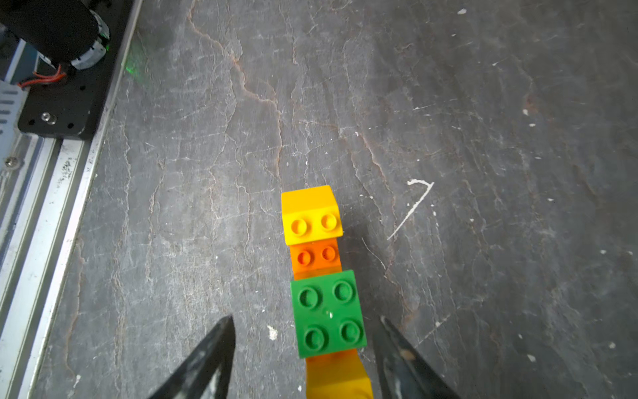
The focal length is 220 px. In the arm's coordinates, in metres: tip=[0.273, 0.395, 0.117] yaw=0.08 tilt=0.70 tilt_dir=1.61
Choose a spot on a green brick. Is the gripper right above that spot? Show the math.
Green brick: pixel (326, 308)
Going straight down, the gripper lands at: (308, 323)
Gap right in the picture: about 0.008 m
Gap up in the picture: about 0.005 m
Picture right, in the arm's axes = (cos(yaw), sin(yaw)) = (cos(0.08), sin(0.08)) = (0.997, 0.080)
Picture up, in the arm's axes = (-sin(yaw), cos(yaw)) = (-0.080, 0.997)
Move = gap right * picture right + gap up * picture up = 0.008 * (0.997, 0.080) + 0.005 * (-0.080, 0.997) = (0.008, 0.006) m
Goal = tip + move = (0.273, 0.395) + (0.008, 0.006) = (0.281, 0.401) m
Distance to move = sqrt(0.008^2 + 0.006^2) = 0.010 m
Lined up (within 0.02 m)? 0.010 < 0.02, so yes
